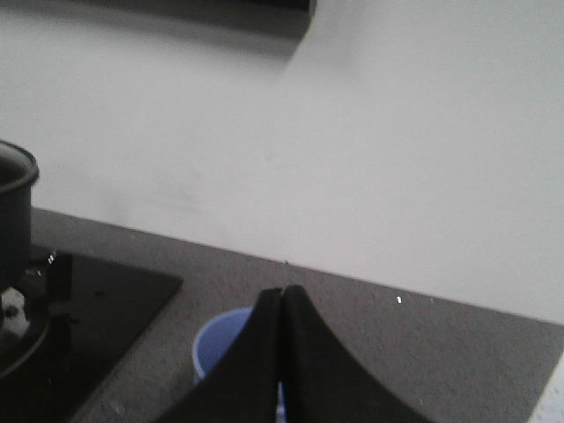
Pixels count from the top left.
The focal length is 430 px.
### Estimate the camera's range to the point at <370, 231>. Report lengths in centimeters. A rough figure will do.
roughly 56 centimeters

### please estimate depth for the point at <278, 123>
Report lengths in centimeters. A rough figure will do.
roughly 53 centimeters

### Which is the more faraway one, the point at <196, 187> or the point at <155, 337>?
the point at <196, 187>

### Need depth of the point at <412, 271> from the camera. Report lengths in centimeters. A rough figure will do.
roughly 57 centimeters

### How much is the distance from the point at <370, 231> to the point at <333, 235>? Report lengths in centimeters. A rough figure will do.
roughly 5 centimeters

